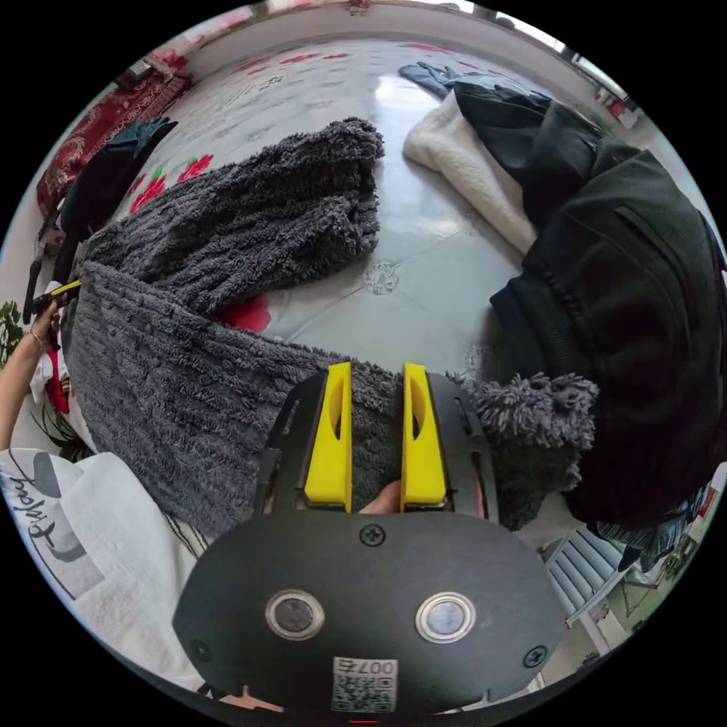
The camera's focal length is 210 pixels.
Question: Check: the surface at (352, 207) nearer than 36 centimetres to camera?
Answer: yes

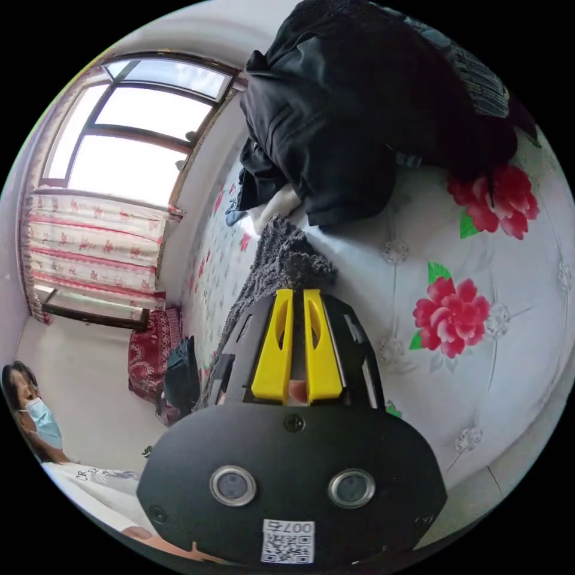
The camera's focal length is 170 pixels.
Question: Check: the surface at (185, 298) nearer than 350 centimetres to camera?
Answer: yes

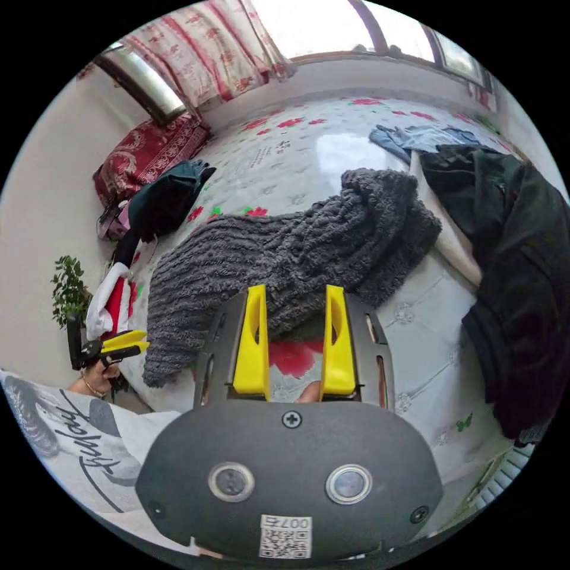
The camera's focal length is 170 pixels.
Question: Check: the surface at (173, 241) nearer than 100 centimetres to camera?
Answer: yes

